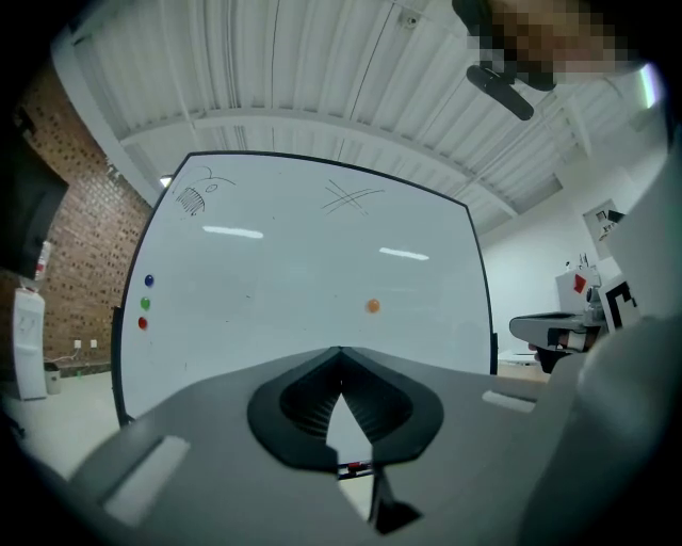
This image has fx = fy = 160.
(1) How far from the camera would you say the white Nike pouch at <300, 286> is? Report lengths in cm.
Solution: Not in view.
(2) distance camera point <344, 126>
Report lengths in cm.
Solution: 118.5 cm.
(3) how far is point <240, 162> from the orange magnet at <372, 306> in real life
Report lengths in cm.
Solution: 59.7 cm.
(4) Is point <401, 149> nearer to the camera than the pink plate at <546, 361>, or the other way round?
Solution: No pink plate in view.
